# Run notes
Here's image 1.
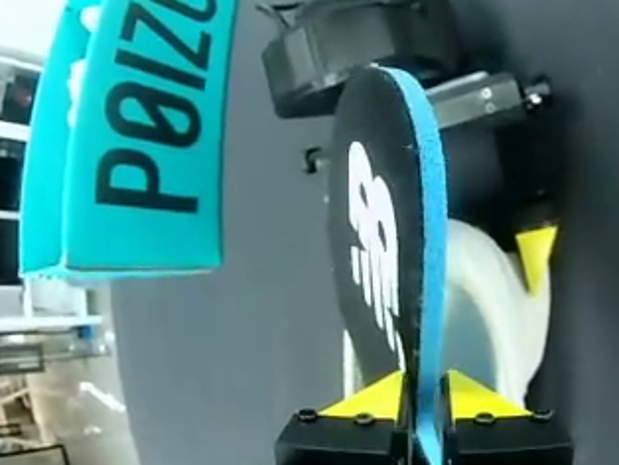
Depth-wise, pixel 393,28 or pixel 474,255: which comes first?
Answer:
pixel 393,28
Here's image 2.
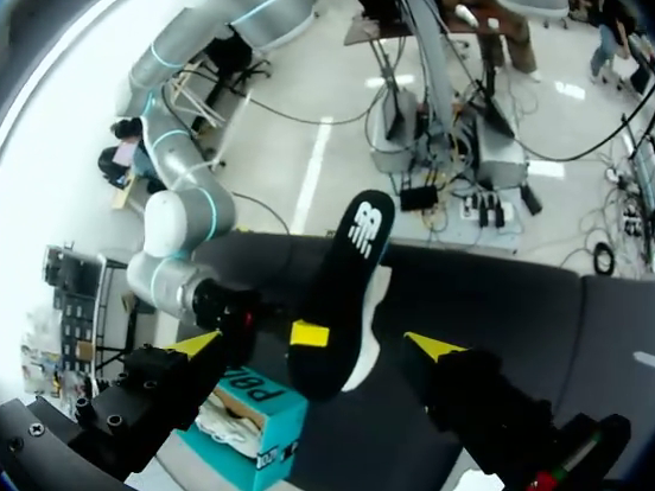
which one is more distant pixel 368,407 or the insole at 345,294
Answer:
pixel 368,407
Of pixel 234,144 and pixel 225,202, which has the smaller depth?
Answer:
pixel 225,202
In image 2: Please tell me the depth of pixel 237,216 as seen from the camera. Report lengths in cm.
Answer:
approximately 44.2 cm
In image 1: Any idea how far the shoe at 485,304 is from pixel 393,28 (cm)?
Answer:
approximately 11.6 cm
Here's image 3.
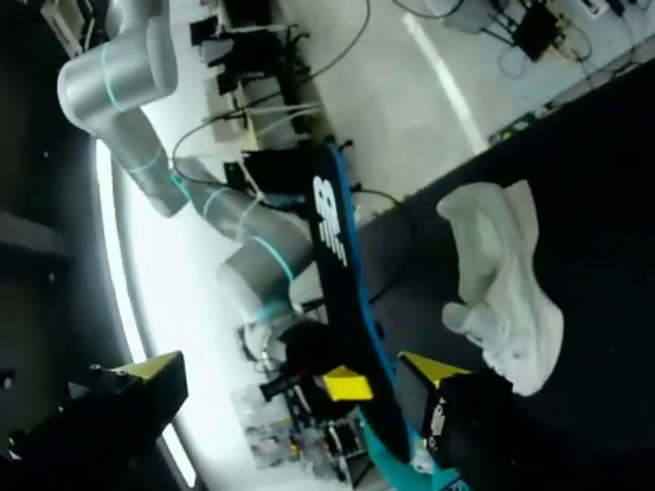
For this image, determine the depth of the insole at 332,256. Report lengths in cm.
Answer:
approximately 19.5 cm
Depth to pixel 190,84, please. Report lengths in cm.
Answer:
approximately 310.8 cm
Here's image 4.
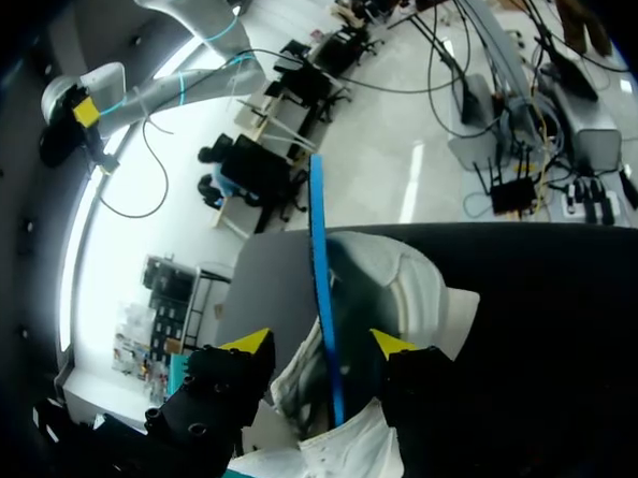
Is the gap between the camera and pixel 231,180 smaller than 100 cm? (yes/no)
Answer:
no
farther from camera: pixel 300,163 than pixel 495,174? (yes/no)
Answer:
yes
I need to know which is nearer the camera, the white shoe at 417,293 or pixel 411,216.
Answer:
the white shoe at 417,293
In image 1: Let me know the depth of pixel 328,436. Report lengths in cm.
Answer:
approximately 8.2 cm
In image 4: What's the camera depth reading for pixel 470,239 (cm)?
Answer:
approximately 16.6 cm
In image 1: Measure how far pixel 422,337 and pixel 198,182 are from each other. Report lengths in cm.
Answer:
approximately 31.9 cm
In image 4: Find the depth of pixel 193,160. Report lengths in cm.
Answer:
approximately 256.0 cm
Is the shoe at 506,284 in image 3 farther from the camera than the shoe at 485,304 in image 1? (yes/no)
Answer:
yes
